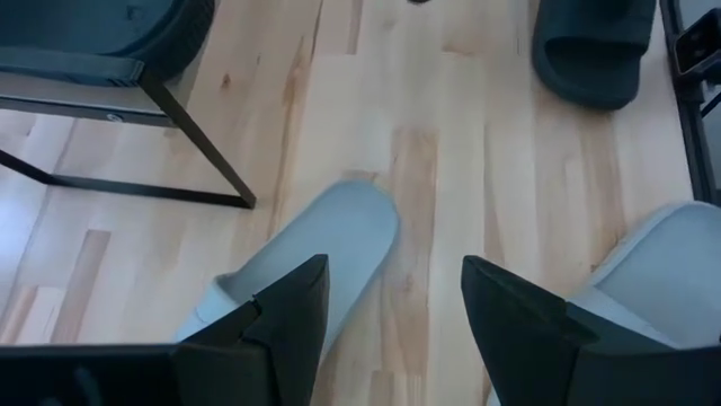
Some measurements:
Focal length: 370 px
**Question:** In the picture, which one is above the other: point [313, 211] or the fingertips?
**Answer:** point [313, 211]

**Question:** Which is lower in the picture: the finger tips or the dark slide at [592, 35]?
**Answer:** the finger tips

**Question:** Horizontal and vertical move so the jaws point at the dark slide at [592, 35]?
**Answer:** right 19 cm; up 9 cm

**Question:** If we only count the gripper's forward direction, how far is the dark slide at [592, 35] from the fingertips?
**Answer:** 26 cm

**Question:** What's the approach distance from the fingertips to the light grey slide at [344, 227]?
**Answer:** 18 cm

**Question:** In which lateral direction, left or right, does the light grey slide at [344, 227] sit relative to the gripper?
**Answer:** left

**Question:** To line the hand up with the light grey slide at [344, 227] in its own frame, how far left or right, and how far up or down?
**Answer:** left 3 cm; down 6 cm

